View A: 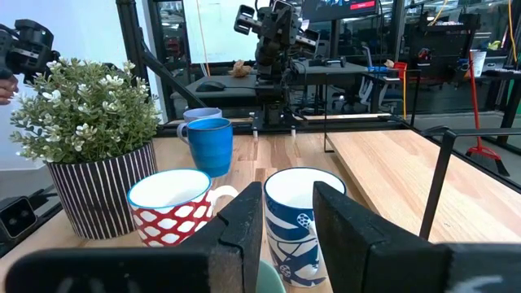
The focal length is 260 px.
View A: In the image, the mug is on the left.
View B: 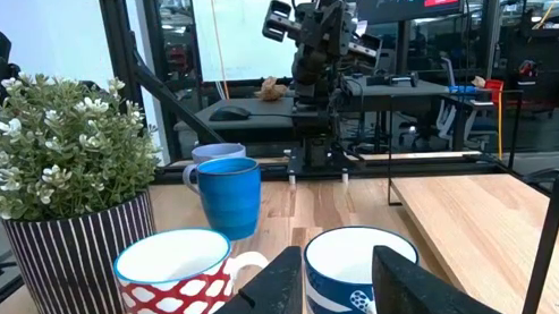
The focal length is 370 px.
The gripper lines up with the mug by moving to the left.
